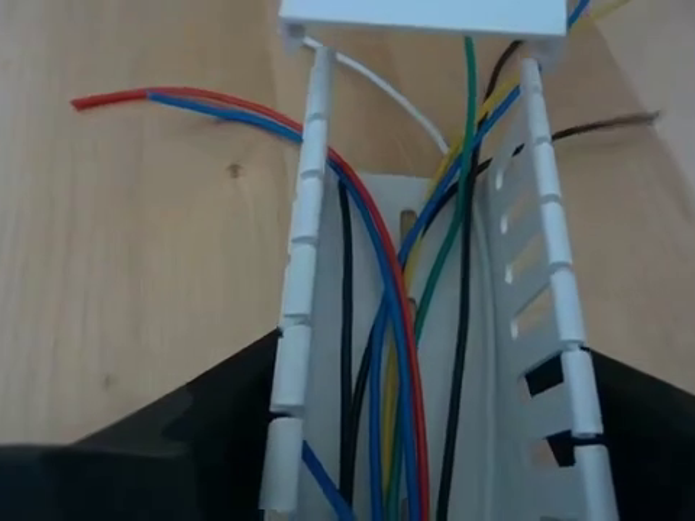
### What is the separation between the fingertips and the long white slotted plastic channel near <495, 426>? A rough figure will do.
0.03 metres.

